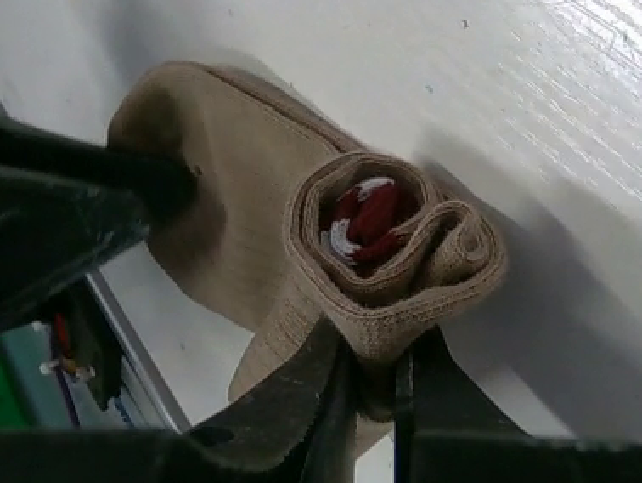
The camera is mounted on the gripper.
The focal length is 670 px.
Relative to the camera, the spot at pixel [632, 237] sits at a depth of 0.110 m.
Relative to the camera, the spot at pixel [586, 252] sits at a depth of 0.119 m.
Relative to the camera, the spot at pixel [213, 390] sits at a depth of 0.305 m.
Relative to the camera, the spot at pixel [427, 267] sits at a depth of 0.127 m.
